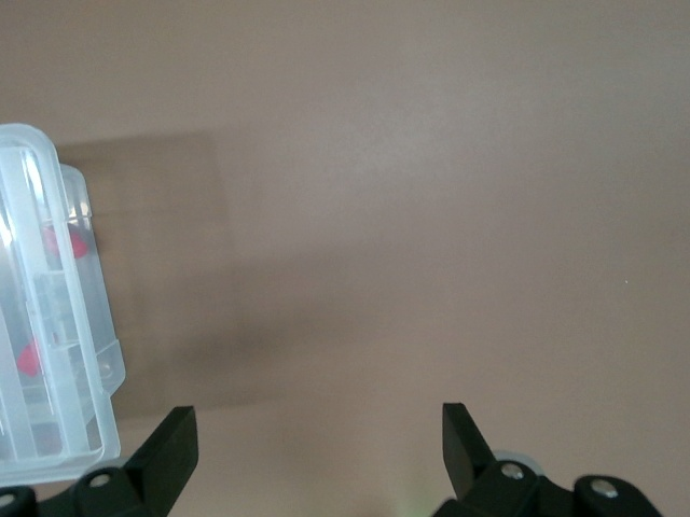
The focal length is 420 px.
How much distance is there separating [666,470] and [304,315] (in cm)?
64.6

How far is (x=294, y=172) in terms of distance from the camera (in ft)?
1.972

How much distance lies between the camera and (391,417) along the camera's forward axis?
662mm

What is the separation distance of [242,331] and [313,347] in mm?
111

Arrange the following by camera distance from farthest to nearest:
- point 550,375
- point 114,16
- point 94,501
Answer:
1. point 550,375
2. point 114,16
3. point 94,501

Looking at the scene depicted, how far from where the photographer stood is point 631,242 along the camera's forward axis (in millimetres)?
621

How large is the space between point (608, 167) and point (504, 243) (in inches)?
7.32

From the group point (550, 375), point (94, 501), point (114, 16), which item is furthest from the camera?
point (550, 375)

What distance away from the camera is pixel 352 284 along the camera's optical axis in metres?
0.627

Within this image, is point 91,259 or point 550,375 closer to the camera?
point 91,259

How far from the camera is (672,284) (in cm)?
63.1

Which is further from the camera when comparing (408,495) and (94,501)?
(408,495)

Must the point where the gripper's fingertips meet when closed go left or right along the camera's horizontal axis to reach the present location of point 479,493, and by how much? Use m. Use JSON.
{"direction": "right", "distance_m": 0.041}

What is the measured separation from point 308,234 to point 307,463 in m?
0.373

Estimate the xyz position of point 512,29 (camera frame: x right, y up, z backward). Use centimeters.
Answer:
(22.8, 32.0, -57.3)

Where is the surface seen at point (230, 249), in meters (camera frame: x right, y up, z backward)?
(-0.174, 0.016, -0.616)

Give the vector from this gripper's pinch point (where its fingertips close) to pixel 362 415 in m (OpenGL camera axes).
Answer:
(0.035, -0.186, -0.496)

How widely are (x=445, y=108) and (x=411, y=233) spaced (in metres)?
0.183

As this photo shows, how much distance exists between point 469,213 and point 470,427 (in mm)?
519

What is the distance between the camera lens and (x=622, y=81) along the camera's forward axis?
585 millimetres

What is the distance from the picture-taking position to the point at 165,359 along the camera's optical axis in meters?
0.638

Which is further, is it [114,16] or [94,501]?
[114,16]

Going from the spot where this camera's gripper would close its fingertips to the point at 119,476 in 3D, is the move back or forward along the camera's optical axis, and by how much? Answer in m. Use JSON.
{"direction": "back", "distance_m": 0.050}

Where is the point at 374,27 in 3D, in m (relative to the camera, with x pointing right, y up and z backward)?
(0.037, 0.321, -0.571)

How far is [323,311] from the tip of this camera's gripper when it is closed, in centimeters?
47.0

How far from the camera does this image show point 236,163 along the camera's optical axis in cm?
59.8

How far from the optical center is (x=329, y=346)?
25.26 inches
